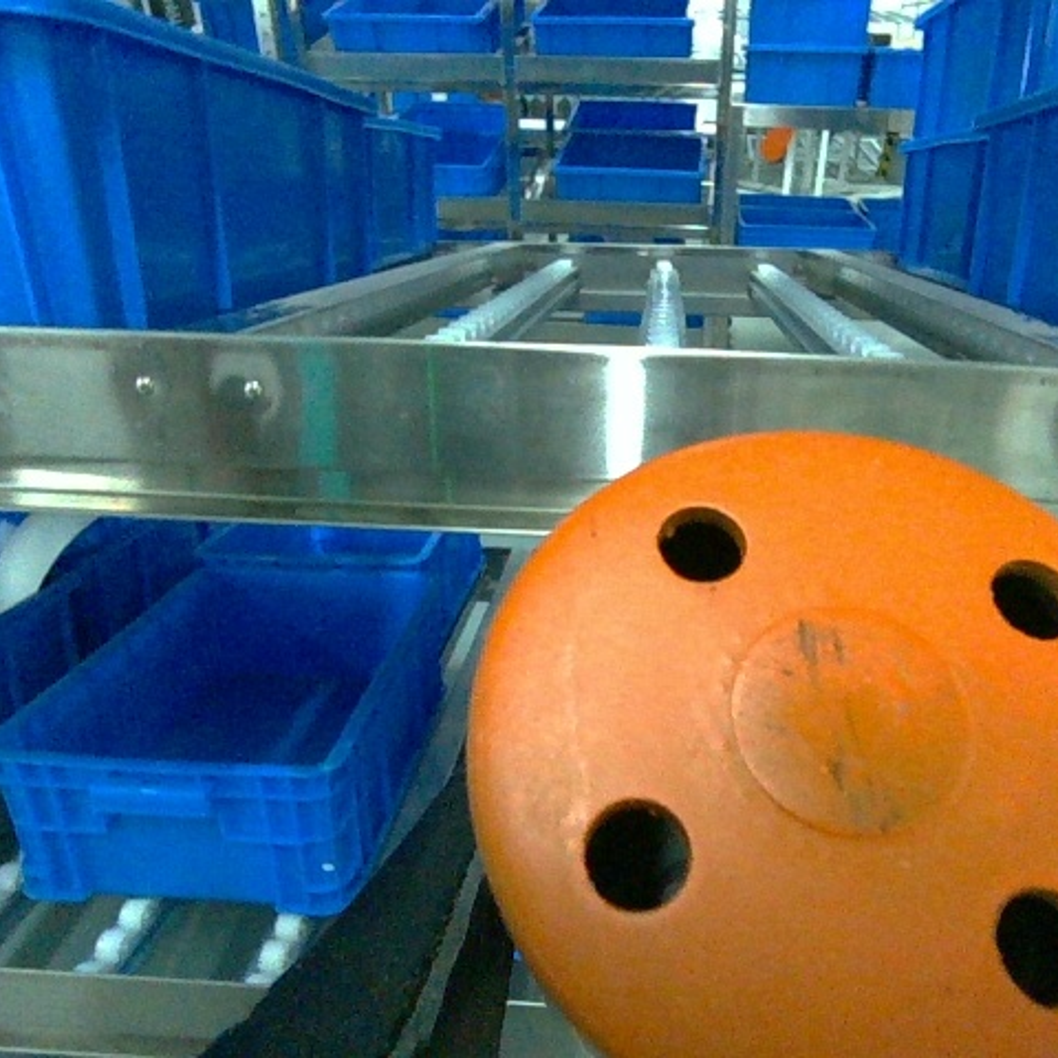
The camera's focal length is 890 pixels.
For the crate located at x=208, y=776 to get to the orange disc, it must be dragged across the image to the right.
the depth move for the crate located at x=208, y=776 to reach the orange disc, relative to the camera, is closer
